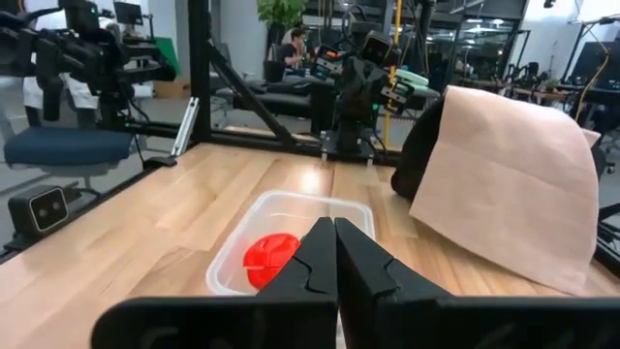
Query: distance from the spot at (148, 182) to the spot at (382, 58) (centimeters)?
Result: Best guess: 46.7 centimeters.
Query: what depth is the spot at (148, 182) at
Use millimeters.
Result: It's about 545 millimeters away.
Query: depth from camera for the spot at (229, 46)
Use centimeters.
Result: 430.9 centimeters, roughly.
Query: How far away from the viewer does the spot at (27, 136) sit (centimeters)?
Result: 151.1 centimeters.
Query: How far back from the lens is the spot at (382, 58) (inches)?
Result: 22.2 inches.
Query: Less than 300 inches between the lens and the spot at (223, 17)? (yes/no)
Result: yes
